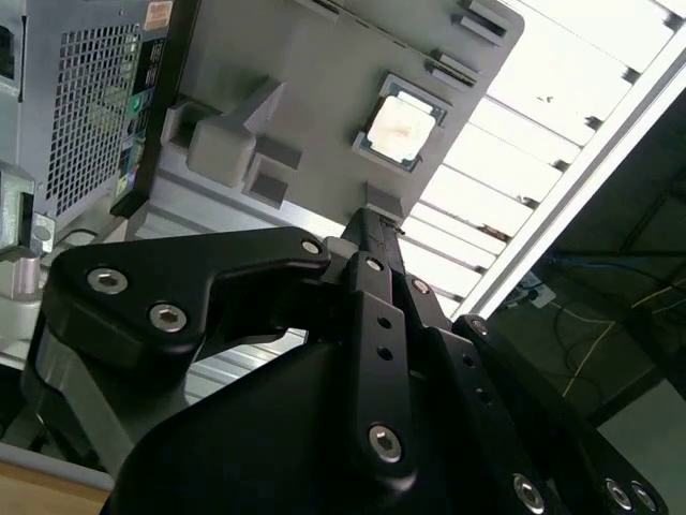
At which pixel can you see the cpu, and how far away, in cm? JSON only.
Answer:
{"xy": [399, 127], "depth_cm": 32.6}

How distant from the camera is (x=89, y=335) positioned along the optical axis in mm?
67

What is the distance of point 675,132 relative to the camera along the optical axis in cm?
111.7

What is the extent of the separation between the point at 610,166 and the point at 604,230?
1072 millimetres

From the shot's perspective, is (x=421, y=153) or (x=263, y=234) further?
(x=421, y=153)

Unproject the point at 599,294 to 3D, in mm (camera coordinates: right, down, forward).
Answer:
(854, 130, 1390)

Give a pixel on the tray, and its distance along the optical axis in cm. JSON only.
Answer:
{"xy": [322, 64], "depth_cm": 31.9}

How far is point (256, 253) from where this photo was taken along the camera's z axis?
98mm

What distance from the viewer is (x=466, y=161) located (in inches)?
14.17

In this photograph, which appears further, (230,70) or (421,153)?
(421,153)

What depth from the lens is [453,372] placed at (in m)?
0.09

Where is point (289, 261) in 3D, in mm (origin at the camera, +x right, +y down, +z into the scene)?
(-12, 1, 102)

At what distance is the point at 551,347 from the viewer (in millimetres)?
1540

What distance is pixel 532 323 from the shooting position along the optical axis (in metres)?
1.48

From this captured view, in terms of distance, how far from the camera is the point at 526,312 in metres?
1.45

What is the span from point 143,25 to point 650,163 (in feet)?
4.38

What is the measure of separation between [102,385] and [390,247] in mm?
103

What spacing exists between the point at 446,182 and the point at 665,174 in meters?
1.16

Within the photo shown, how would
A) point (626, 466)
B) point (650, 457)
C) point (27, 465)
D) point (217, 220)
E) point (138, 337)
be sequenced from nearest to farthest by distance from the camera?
point (138, 337)
point (626, 466)
point (217, 220)
point (27, 465)
point (650, 457)
